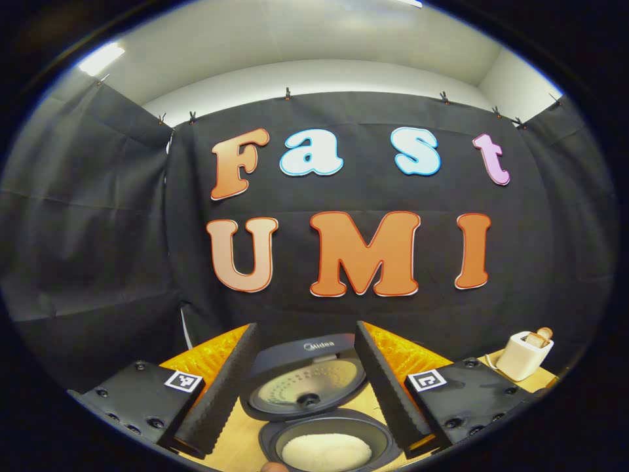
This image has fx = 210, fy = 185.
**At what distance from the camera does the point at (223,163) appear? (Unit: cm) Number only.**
75.5

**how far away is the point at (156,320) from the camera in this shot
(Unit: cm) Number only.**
58.7

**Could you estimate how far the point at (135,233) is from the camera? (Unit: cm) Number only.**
60.0

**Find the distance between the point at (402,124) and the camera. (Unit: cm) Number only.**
65.3

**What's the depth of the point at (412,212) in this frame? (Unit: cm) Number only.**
61.2

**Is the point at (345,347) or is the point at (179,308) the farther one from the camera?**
point at (179,308)

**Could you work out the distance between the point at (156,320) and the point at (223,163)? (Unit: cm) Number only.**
78.3

